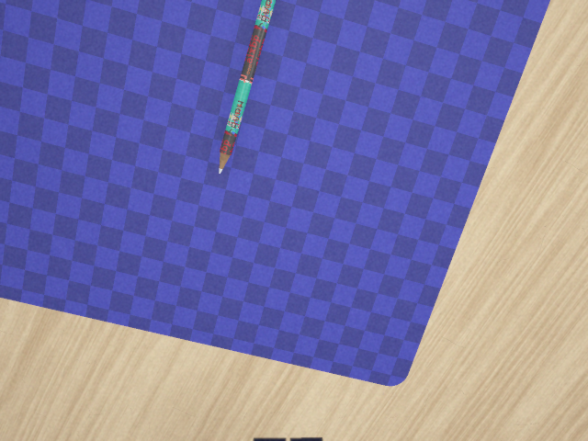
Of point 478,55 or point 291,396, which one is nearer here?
point 478,55

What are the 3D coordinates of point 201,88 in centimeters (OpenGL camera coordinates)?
(-6.4, 9.2, -30.9)

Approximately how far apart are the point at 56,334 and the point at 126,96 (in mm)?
198

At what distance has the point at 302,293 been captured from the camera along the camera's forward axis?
0.349 metres

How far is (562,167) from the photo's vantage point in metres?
0.329

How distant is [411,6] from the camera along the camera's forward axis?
0.978 feet

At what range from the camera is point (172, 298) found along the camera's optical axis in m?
0.348

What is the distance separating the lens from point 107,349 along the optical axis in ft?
1.177

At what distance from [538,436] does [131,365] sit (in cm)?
35.6

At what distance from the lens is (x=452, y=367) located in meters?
0.370

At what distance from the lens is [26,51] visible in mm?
300

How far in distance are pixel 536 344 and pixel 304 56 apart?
29.6 centimetres

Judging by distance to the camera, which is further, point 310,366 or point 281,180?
point 310,366

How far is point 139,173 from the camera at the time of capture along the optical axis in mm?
322

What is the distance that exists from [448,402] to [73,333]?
0.317 m

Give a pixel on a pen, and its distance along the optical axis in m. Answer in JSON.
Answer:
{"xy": [245, 80], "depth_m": 0.299}

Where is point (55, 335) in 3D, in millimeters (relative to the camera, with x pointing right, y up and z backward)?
(-191, -92, -355)

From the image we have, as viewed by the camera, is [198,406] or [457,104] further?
[198,406]
